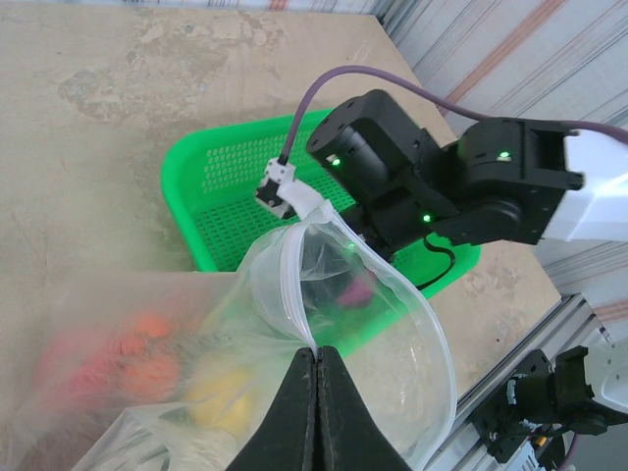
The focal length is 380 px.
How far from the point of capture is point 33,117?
16.62 inches

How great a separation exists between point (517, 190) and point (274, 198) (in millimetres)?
199

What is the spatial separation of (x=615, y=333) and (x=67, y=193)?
0.921m

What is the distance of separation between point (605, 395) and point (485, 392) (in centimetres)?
15.2

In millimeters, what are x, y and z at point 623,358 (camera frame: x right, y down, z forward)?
(345, 138, 416)

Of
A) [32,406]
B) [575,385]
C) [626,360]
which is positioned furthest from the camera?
[575,385]

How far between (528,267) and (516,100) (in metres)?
0.321

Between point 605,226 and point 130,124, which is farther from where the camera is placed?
point 130,124

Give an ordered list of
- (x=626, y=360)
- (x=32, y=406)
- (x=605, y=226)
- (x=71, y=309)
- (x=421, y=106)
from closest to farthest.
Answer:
1. (x=605, y=226)
2. (x=32, y=406)
3. (x=71, y=309)
4. (x=626, y=360)
5. (x=421, y=106)

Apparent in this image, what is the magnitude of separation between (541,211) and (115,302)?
36.2cm

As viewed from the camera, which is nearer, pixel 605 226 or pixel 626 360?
pixel 605 226

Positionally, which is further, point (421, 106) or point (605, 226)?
point (421, 106)

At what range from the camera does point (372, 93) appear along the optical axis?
267mm

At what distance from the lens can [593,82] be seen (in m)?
0.635

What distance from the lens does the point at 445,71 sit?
0.823 meters

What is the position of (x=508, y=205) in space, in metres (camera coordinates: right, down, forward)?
(0.130, -0.018, 0.249)

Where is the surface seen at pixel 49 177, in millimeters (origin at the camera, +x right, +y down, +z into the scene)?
(-277, -59, 402)

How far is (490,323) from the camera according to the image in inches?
23.53

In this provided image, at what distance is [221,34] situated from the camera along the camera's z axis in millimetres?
608

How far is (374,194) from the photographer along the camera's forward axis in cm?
29.1

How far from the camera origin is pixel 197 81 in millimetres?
545

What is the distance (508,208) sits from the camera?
0.813ft

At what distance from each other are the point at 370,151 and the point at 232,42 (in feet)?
1.487
